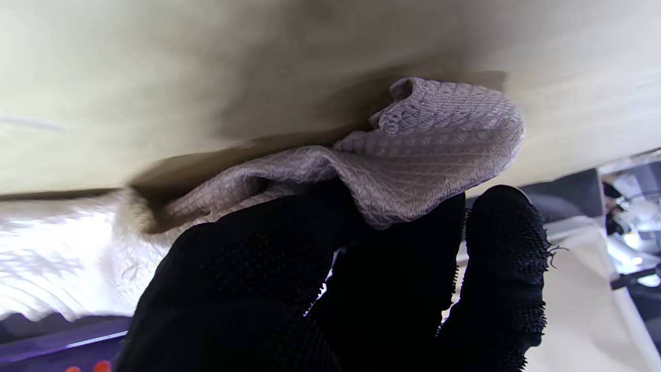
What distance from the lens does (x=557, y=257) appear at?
600mm

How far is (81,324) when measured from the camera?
205 millimetres

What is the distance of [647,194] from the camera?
3.833 feet

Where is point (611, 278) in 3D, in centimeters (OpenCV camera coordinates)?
(60.7, 18.1, 58.1)

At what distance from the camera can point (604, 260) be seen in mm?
590

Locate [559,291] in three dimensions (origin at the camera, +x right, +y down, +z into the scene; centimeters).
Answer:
(48.3, 20.2, 56.7)

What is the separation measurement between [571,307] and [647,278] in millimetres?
203

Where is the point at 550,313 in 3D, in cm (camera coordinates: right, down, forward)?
(44.8, 23.8, 54.5)

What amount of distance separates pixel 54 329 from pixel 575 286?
814mm

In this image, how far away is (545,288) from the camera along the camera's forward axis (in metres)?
0.566

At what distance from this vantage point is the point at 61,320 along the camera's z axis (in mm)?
205

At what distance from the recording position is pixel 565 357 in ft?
1.699

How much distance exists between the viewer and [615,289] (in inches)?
22.66

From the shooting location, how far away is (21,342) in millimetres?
194
